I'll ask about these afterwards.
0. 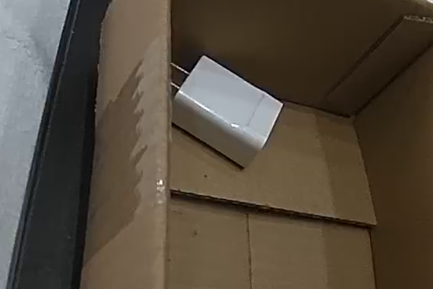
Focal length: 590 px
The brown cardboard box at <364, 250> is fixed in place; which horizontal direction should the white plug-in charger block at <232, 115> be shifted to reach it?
right
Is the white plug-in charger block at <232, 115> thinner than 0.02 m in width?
nope
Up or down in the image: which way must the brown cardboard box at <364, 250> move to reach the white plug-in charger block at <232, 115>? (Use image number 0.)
up
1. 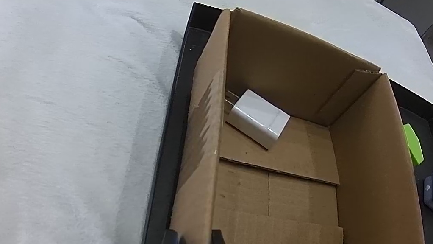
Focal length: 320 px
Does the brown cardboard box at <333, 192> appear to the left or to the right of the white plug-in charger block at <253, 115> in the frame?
right
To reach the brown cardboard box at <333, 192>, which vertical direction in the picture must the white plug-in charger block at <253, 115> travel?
down
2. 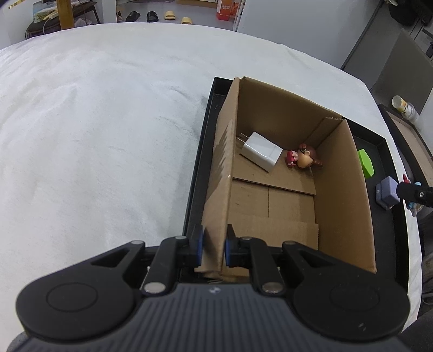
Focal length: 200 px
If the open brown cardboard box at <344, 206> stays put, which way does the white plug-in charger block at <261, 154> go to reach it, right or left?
right
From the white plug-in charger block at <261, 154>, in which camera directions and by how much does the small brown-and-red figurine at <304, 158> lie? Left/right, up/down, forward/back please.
right 0.062 m, down 0.003 m, forward 0.004 m
